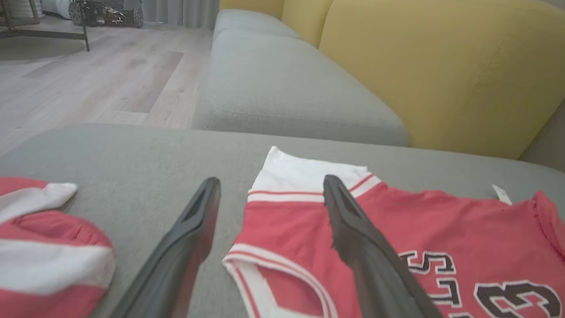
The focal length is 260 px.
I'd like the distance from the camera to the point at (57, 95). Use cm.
117
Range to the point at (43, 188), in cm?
23
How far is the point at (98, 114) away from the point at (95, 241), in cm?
117
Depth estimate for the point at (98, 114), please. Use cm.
110
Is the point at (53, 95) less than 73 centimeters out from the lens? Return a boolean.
false
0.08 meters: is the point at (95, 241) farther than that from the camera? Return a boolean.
true
